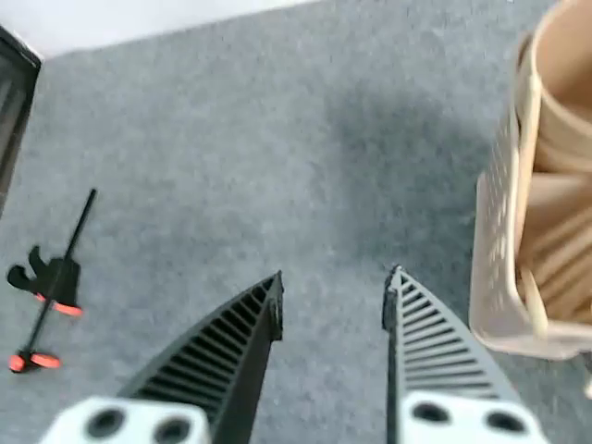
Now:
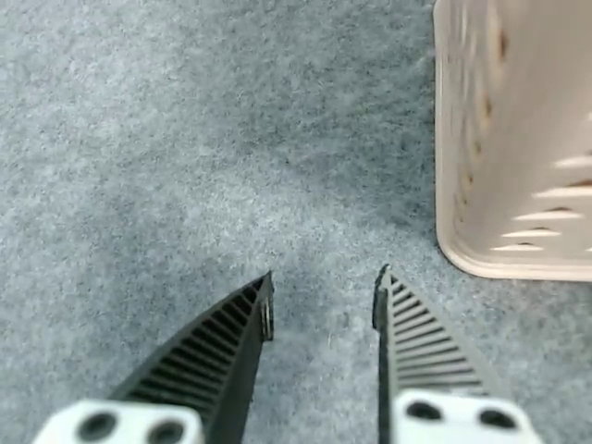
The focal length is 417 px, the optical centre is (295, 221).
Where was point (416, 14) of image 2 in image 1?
[466, 183]
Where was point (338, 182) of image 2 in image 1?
hidden
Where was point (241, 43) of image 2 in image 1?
[355, 184]
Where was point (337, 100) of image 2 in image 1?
[415, 232]
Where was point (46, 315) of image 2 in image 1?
hidden
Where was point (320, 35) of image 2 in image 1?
[405, 187]
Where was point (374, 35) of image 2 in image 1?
[439, 193]
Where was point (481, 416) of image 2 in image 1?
on the gripper
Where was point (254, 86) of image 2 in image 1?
[364, 215]
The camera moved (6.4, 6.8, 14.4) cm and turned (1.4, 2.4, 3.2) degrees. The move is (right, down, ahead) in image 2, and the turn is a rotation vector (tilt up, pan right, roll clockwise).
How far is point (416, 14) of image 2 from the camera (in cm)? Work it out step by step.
Match in image 1: (466, 183)
Lens distortion: small
Without the rotation = (466, 183) rotated by (-1.4, -2.4, -3.2) degrees = (444, 185)
Disparity in y = 185 − 14 = 171 px
Pixels from centre = 185 − 221 = -36 px
Depth = (focal length × move down − pixels from centre × move ahead) ÷ disparity = (417 × 6.8 − (-36) × 14.4) ÷ 171 = (2835.6 − (-518.4)) ÷ 171 = 3354 ÷ 171 = 19.6 cm
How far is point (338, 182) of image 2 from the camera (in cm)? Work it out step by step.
Match in image 1: hidden, so can't triangulate
Estimated depth ≈ 17.9 cm
